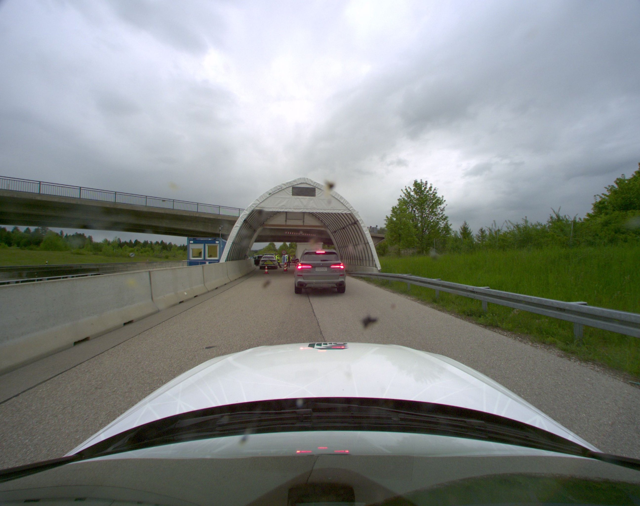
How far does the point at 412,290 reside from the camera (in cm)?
963

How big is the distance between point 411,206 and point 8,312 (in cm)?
3388

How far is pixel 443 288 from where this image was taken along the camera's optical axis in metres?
7.15

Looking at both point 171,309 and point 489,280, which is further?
point 489,280

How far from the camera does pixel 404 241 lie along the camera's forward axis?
86.5ft

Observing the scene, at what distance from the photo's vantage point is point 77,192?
22.7 m

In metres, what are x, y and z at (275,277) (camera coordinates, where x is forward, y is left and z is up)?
(15.89, 3.26, -1.70)

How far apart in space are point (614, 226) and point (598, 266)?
6541 millimetres

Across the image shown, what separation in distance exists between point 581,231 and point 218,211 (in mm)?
31913

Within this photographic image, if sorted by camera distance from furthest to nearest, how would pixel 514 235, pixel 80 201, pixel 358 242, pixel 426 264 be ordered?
pixel 80 201, pixel 358 242, pixel 514 235, pixel 426 264

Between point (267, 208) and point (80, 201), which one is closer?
point (267, 208)

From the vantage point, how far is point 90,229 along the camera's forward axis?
32.1 meters

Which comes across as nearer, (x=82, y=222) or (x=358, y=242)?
(x=358, y=242)

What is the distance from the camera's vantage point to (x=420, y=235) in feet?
102

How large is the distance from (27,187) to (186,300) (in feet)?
84.5

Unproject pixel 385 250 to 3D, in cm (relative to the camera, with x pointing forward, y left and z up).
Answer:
(3688, -931, 17)

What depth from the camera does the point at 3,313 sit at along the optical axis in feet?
11.0

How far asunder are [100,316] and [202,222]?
28531 millimetres

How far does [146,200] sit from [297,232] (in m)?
20.1

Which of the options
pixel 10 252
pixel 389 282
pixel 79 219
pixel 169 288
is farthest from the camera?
pixel 10 252

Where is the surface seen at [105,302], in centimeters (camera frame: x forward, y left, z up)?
(508, 464, -107)

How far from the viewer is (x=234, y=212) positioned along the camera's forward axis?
103ft

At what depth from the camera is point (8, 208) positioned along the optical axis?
21406 mm
